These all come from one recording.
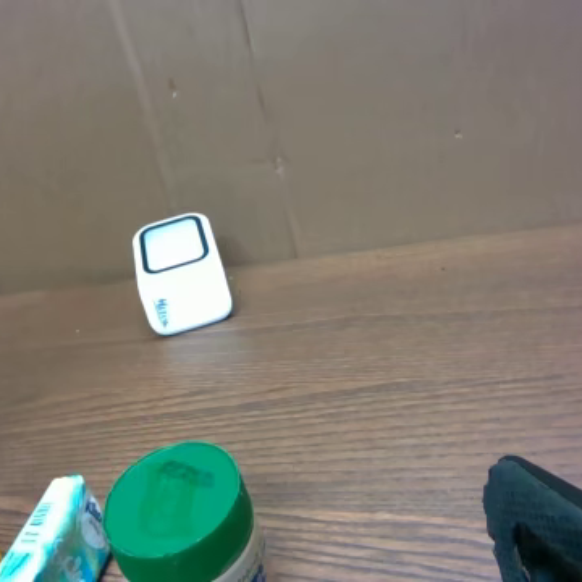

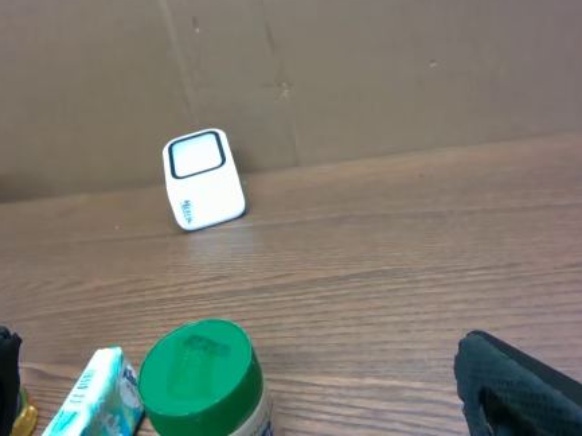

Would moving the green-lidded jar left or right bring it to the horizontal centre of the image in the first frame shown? right
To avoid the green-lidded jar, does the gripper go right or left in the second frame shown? right
